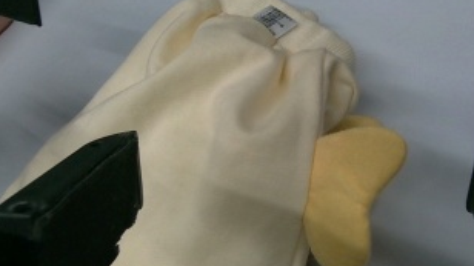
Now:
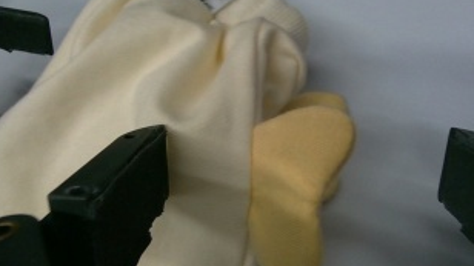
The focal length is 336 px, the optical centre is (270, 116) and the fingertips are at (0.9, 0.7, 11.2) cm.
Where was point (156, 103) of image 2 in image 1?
[235, 112]
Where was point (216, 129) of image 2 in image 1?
[285, 138]
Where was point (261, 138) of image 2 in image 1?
[323, 148]
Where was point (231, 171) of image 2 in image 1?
[294, 174]
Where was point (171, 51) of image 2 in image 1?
[246, 69]
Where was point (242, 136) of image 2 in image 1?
[307, 145]
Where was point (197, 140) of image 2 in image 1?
[267, 146]
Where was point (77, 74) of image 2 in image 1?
[164, 81]
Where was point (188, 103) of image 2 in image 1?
[260, 115]
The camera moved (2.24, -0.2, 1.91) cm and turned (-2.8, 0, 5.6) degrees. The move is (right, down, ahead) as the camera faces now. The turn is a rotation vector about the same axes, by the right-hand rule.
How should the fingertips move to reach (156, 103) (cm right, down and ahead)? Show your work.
In image 1: (235, 112)
Lens distortion: small
With the camera's turn undone = (235, 112) rotated by (2.8, 0, -5.6) degrees = (234, 99)
Parallax in x = 234 − 156 = 78 px
Pixels from centre = 234 − 270 = -36 px
Depth = (focal length × move right − pixels from centre × move ahead) ÷ parallax = (336 × 2.24 − (-36) × 1.91) ÷ 78 = (752.64 − (-68.76)) ÷ 78 = 821.4 ÷ 78 = 10.5 cm
Right of the camera = (x − centre x) × depth ÷ focal length = (156 − 270) × 10.5 ÷ 336 = -3.6 cm
Down from the camera = (y − centre y) × depth ÷ focal length = (103 − 116) × 10.5 ÷ 336 = -0.4 cm
Offset = (right, down, depth) − fingertips = (-3.6, -0.4, 10.5) − (0.9, 0.7, 11.2) = (-4.5, -1.1, -0.7) cm
Would closing now pinch that exact spot? maybe
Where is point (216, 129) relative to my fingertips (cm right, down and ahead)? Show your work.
In image 1: (285, 138)
Lens distortion: small
With the camera's turn undone = (285, 138) rotated by (2.8, 0, -5.6) degrees = (286, 120)
Parallax in x = 286 − 216 = 70 px
Pixels from centre = 286 − 270 = 16 px
Depth = (focal length × move right − pixels from centre × move ahead) ÷ parallax = (336 × 2.24 − 16 × 1.91) ÷ 70 = (752.64 − 30.56) ÷ 70 = 722.08 ÷ 70 = 10.3 cm
Right of the camera = (x − centre x) × depth ÷ focal length = (216 − 270) × 10.3 ÷ 336 = -1.7 cm
Down from the camera = (y − centre y) × depth ÷ focal length = (129 − 116) × 10.3 ÷ 336 = 0.4 cm
Offset = (right, down, depth) − fingertips = (-1.7, 0.4, 10.3) − (0.9, 0.7, 11.2) = (-2.6, -0.3, -0.9) cm
Would closing now pinch that exact spot? maybe
